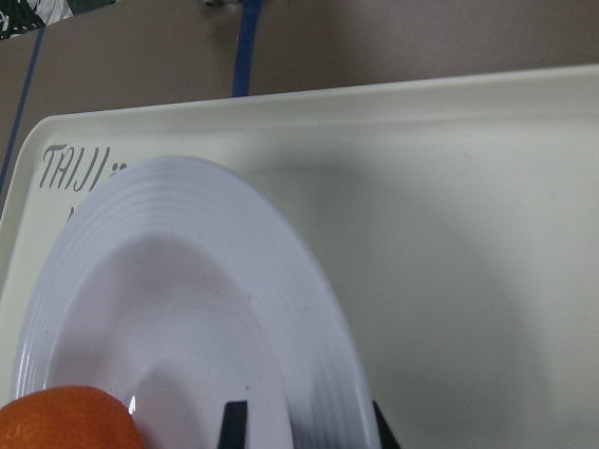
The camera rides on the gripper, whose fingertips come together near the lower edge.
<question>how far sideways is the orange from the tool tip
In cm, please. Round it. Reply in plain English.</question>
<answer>The off-center distance of the orange from the gripper centerline is 8 cm left.</answer>
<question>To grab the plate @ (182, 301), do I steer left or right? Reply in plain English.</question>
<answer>Relative to the gripper, the plate is on the left.</answer>
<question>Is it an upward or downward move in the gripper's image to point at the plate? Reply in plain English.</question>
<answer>For the fingers to point right at the plate, the wrist-cam view says move up.</answer>
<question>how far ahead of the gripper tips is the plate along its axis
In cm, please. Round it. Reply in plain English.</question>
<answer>The gripper's remaining advance to be level with the plate is 2 cm.</answer>
